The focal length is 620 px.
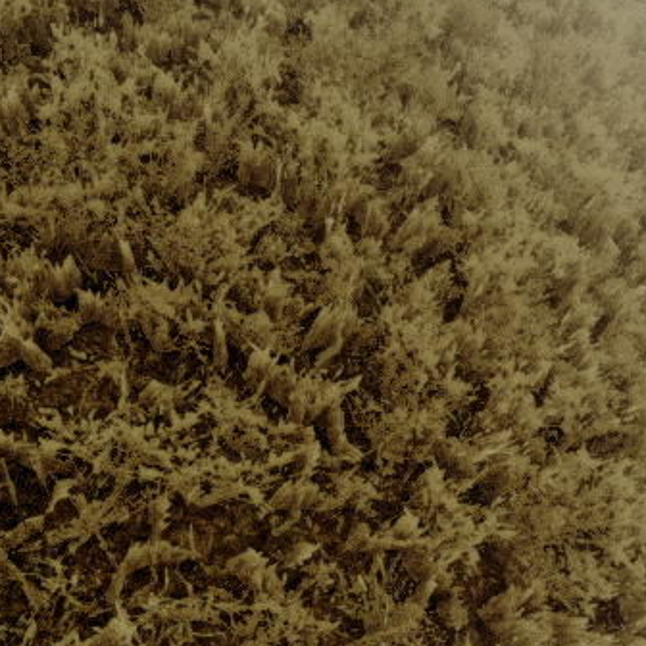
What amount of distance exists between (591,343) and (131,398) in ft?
11.1

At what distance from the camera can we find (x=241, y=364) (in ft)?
11.8

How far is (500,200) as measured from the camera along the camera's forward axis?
401cm

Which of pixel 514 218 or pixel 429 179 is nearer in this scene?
pixel 514 218

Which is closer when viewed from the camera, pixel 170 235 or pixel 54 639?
pixel 54 639

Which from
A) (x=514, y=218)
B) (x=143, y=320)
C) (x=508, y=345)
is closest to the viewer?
(x=143, y=320)

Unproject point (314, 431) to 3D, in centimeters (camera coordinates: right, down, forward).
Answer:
(-3, 62, 349)

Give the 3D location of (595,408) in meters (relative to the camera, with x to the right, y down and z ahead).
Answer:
(1.86, 0.58, 3.92)

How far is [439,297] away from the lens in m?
4.30

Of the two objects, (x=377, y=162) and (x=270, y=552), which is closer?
(x=270, y=552)

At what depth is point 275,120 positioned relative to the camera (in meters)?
4.51

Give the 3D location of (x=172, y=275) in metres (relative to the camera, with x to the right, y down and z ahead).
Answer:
(-0.81, -0.25, 3.66)

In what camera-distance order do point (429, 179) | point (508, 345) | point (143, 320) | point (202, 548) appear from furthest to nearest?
point (429, 179) → point (508, 345) → point (143, 320) → point (202, 548)

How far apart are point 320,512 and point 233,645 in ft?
2.46

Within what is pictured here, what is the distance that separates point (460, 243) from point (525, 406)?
1.57 m

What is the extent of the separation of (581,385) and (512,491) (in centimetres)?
113

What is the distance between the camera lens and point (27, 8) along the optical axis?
411 cm

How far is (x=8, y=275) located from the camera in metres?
3.20

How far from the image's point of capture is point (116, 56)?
433cm

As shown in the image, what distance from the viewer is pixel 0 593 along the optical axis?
267 centimetres

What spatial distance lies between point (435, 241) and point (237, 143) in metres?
1.48

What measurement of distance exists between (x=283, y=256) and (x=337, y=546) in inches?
70.5

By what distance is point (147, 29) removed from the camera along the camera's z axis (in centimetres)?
453
